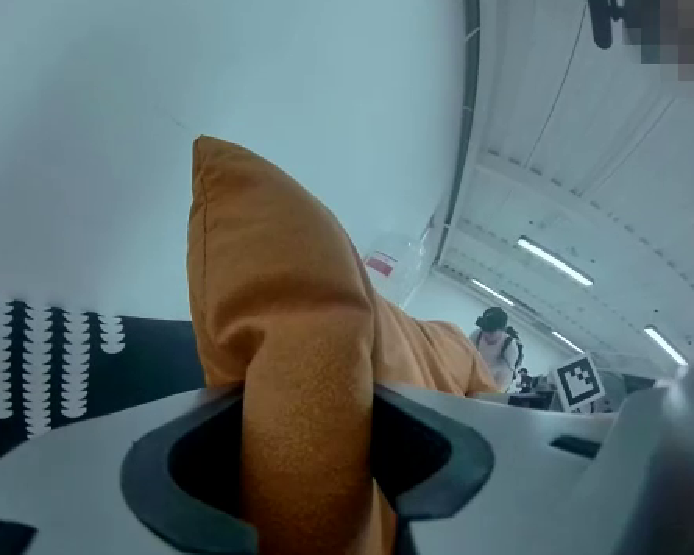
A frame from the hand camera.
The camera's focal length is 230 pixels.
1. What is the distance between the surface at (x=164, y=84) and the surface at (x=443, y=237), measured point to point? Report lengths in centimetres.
511.1 centimetres
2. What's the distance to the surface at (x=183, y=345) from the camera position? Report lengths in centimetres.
44.5 centimetres
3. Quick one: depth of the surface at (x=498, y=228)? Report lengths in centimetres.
349.7 centimetres
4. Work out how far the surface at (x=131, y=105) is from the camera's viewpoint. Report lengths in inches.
7.8 inches
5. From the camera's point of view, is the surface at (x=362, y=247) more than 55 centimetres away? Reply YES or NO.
YES
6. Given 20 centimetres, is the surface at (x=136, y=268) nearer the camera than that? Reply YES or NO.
NO
